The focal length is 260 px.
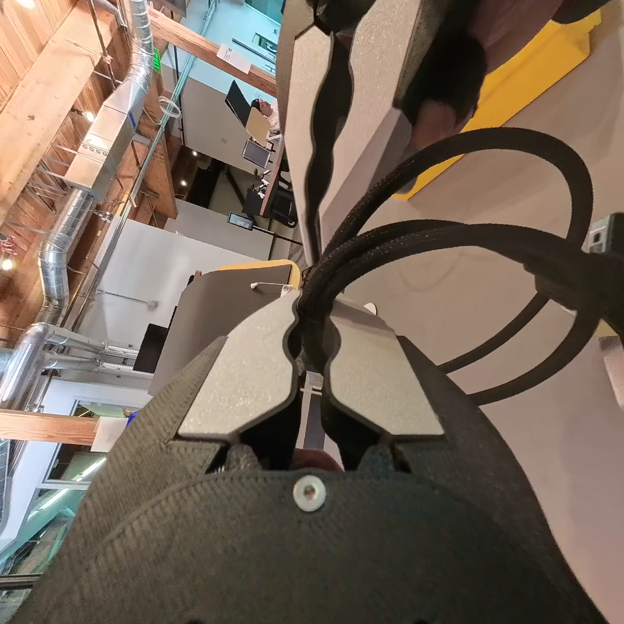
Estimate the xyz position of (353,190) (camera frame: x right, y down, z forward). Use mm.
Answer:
(17, -49, 105)

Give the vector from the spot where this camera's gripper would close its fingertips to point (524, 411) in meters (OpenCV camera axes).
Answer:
(0.191, 0.100, 0.092)

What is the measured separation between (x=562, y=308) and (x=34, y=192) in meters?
4.846

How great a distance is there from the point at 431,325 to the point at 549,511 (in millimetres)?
212

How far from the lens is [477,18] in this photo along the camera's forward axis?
0.095 m

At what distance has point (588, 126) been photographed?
24.4 centimetres

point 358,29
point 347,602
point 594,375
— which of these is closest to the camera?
point 347,602

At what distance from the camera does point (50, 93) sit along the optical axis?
8.988ft

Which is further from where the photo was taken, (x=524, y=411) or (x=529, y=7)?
(x=524, y=411)

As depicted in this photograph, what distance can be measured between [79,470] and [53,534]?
0.760 metres

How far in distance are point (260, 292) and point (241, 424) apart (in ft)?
1.529

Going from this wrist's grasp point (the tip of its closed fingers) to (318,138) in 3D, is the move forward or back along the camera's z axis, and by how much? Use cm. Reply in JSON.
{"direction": "back", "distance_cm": 2.7}

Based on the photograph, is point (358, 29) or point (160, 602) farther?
point (358, 29)

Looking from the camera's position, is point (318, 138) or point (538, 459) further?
point (538, 459)

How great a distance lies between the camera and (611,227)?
5.57 inches

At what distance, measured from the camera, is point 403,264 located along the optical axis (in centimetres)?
46.0

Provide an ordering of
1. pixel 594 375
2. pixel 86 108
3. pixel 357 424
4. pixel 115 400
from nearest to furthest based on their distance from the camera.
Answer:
1. pixel 357 424
2. pixel 594 375
3. pixel 115 400
4. pixel 86 108

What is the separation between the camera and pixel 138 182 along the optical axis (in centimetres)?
446.1

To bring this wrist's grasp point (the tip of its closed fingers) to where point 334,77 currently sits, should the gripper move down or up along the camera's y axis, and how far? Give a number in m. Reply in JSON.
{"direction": "up", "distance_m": 0.088}

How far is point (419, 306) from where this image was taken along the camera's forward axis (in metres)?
0.396

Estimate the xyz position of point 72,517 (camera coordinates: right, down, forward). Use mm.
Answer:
(-3484, 2983, 3806)

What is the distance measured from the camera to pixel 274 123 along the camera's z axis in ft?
8.744

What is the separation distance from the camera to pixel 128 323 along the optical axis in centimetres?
415.8

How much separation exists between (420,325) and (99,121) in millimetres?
4426

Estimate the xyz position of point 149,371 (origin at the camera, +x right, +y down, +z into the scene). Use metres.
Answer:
(-1.062, 0.387, 1.710)

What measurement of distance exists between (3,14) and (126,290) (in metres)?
3.016

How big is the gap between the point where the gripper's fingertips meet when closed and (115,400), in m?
4.302
